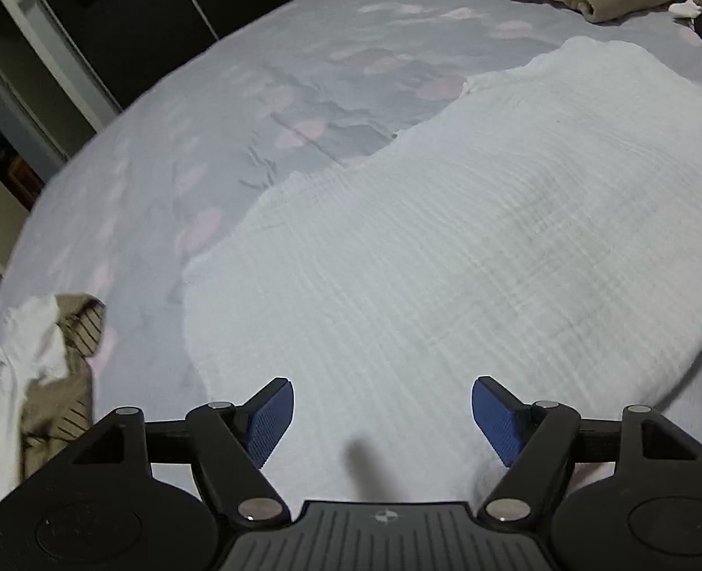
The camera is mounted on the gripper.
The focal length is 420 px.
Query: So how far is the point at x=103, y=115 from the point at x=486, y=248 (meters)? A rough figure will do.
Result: 2.33 meters
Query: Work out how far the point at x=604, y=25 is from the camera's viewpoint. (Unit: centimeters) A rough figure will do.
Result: 40 centimeters
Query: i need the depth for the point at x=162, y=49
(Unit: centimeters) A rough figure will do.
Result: 183 centimeters
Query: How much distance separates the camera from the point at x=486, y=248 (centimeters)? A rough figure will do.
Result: 24 centimeters
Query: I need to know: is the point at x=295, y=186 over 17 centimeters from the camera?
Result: yes
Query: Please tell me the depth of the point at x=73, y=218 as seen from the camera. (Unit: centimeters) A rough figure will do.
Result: 77 centimeters
